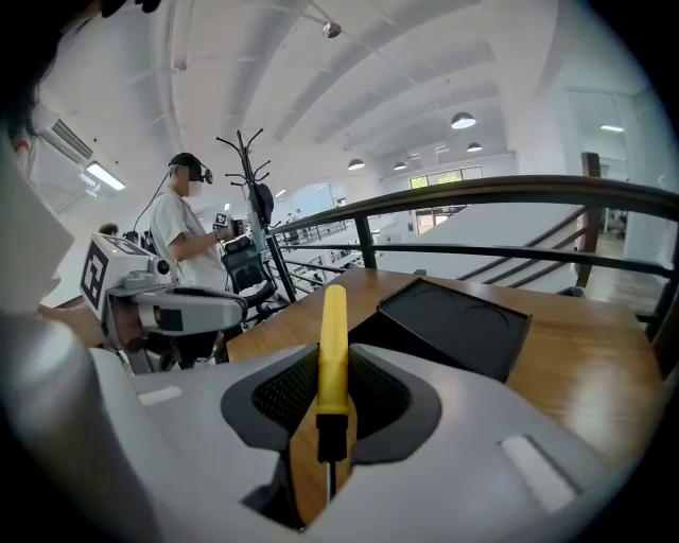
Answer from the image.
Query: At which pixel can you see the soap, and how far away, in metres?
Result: I can't find the soap in this picture.
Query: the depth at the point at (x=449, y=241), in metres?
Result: Approximately 1.6 metres.
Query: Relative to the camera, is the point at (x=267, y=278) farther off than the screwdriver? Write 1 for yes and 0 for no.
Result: 1
